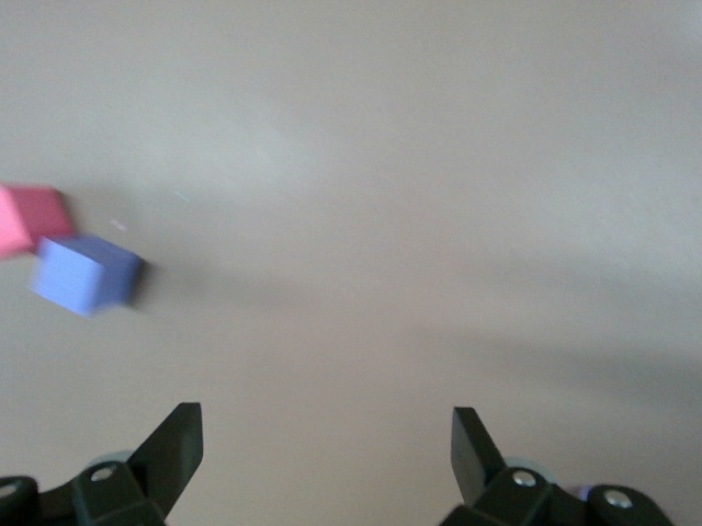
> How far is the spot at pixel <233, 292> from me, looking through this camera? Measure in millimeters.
About 465 mm.
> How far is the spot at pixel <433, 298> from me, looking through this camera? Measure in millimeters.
About 437 mm.
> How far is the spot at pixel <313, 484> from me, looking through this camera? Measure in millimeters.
About 483 mm.
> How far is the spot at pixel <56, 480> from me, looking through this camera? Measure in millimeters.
About 529 mm.
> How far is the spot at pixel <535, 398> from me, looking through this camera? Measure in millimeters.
About 437 mm.
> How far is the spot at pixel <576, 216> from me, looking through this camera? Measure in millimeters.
About 409 mm.
